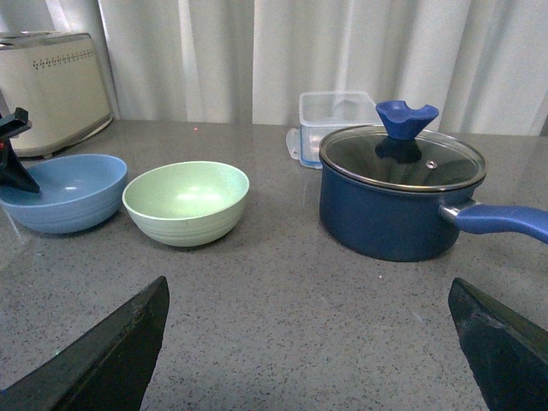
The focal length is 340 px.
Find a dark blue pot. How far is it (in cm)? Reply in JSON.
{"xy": [398, 201], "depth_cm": 29.9}
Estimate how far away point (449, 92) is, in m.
0.674
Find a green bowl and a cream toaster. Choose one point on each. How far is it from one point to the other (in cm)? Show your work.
Green bowl: pixel (186, 201), depth ≈ 41.7 cm
Cream toaster: pixel (51, 90), depth ≈ 55.5 cm
Offset across the image ≈ 31.8 cm
Depth offset = 55.5 − 41.7 = 13.8 cm
Distance = √(offset across the image² + depth offset²) = √(31.8² + 13.8²) = 34.7 cm
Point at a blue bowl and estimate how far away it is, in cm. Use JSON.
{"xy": [64, 193], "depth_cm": 42.9}
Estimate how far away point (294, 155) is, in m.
0.572
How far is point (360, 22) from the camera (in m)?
0.603
